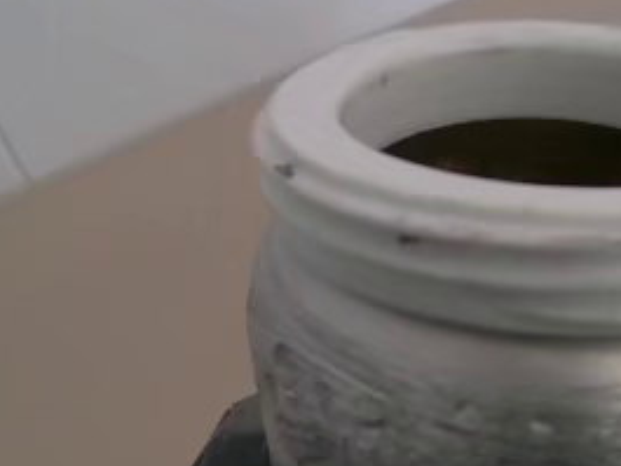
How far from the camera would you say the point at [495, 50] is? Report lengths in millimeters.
71 millimeters.
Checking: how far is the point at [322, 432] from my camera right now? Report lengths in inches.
2.3 inches.
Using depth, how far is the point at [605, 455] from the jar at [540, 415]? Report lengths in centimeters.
0.5 centimeters.
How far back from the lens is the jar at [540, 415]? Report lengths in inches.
2.1 inches.
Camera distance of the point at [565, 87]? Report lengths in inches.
2.8 inches.
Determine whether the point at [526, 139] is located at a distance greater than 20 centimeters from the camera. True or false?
False.
